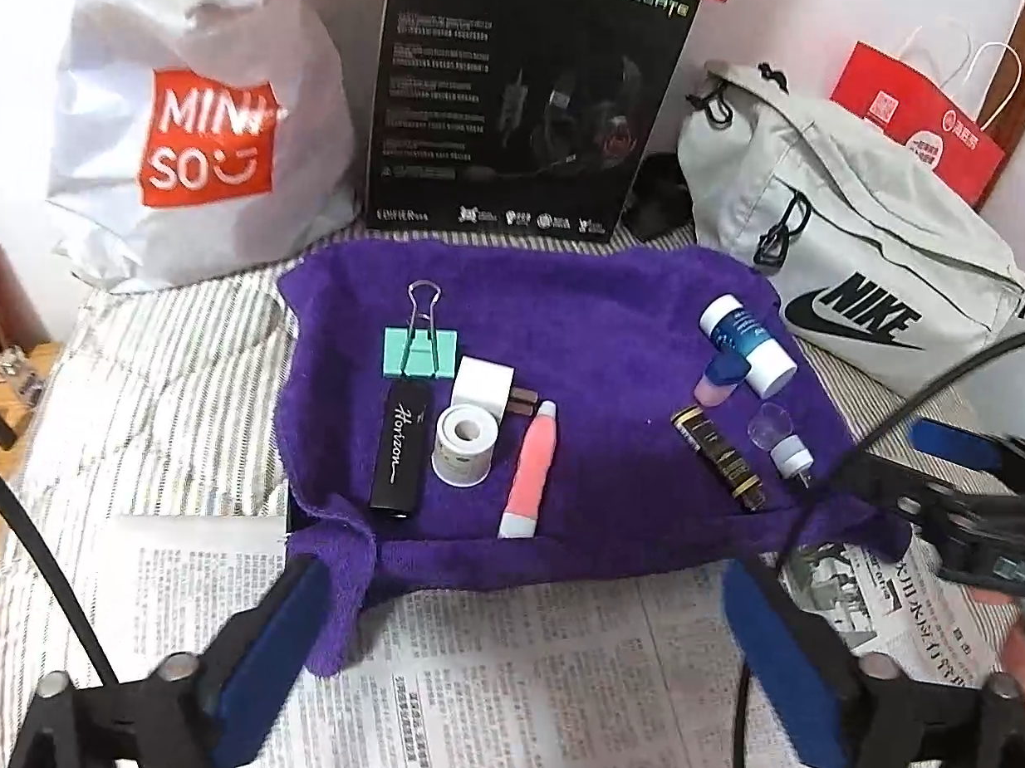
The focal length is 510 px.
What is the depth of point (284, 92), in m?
0.204
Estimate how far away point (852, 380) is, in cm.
40.1
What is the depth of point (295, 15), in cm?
17.7
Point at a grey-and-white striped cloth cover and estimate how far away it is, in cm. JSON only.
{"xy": [155, 416], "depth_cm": 23.8}
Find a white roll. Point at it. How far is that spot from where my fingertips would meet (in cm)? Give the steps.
Where the fingertips would meet: pixel (527, 551), depth ≈ 13.1 cm
White roll: pixel (464, 431), depth ≈ 24.6 cm
Forward = object depth - fingertip depth = 24.6 - 13.1 = 11.5 cm
Right of the fingertips ≈ -3.1 cm
Down from the fingertips ≈ -2.9 cm
Straight-line distance = sqrt(forward^2 + right^2 + down^2) = sqrt(11.5^2 + (-3.1)^2 + (-2.9)^2) = 12.3 cm
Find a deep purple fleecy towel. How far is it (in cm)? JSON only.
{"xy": [603, 338], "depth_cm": 34.2}
